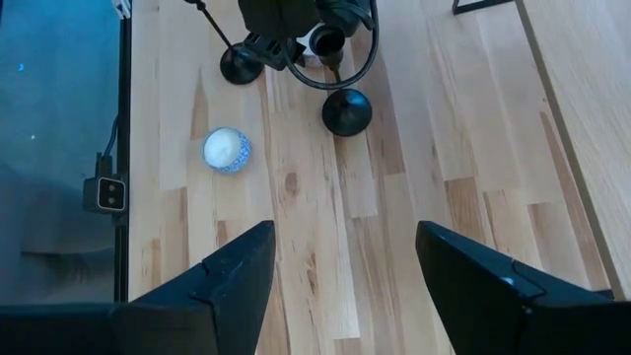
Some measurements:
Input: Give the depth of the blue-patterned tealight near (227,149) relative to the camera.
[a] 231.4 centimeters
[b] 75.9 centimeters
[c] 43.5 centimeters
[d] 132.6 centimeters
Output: c
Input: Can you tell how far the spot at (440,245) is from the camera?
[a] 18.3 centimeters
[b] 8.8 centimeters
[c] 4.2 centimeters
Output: b
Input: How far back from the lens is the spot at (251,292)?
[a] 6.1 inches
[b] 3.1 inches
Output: b
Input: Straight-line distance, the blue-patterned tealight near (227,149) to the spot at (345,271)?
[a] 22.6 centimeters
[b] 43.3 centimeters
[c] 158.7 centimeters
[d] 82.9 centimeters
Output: a
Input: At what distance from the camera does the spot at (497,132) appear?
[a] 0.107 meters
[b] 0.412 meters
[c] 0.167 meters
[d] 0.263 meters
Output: b
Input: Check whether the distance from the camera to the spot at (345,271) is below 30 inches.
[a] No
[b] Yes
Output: b
